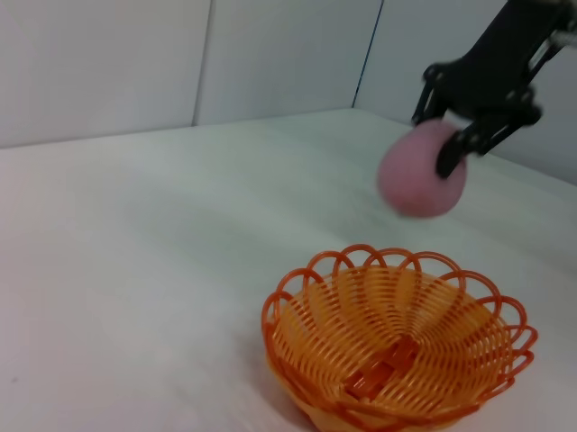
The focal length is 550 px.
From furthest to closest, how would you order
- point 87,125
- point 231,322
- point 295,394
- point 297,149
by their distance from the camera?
point 297,149, point 87,125, point 231,322, point 295,394

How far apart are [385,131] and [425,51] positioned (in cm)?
14.0

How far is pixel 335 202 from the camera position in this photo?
52.2 cm

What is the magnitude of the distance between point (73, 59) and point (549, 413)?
455 millimetres

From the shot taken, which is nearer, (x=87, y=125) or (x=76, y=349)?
(x=76, y=349)

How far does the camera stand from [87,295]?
0.315 m

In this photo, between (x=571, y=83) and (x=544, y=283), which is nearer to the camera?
(x=544, y=283)

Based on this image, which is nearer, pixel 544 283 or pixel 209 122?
pixel 544 283

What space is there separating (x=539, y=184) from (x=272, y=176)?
0.393 meters

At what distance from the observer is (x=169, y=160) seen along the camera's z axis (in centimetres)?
53.1

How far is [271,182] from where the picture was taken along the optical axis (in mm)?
535

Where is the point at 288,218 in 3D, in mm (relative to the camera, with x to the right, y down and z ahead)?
(5, 0, 467)

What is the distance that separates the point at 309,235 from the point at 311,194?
91mm

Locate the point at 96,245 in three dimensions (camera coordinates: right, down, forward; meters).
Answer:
(-0.122, 0.018, 0.365)

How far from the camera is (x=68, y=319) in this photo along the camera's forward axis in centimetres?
29.3

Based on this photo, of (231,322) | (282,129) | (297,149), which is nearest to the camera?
(231,322)

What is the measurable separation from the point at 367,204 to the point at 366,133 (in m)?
0.276

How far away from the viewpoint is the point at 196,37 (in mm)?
586

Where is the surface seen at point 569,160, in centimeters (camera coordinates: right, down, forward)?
(40.1, -8.1, 77.4)

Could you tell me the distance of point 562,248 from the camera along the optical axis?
537mm

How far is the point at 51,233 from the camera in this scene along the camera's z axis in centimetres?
36.7

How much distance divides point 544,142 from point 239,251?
573mm

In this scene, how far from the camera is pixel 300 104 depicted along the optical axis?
789 mm
